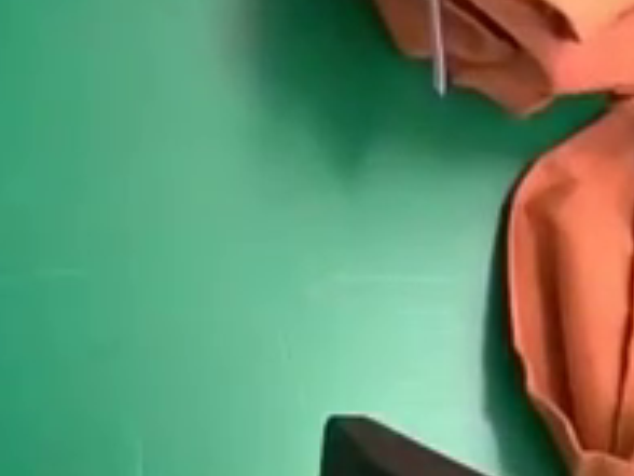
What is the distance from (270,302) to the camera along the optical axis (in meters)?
0.36

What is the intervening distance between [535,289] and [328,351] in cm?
7.1

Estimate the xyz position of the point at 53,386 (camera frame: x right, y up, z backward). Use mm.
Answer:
(-88, -50, -343)

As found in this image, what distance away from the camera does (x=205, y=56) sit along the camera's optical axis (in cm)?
39.1

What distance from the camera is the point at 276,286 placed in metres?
0.37

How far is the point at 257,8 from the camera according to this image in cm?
40.1

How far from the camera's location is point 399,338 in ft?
1.20

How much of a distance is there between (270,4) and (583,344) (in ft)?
0.53

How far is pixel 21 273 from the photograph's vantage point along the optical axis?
1.161 ft

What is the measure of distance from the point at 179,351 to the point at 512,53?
143 millimetres

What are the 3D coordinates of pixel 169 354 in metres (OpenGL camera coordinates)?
(-0.050, -0.039, -0.353)

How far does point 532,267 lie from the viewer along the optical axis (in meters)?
0.38

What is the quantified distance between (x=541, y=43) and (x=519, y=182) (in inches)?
2.80

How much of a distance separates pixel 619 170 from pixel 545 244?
0.04 metres

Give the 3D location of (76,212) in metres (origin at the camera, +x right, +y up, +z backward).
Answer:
(-0.085, 0.009, -0.365)

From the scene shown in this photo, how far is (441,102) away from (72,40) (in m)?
0.14

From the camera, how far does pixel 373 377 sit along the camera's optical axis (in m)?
0.36

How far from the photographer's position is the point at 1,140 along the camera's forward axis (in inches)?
14.55
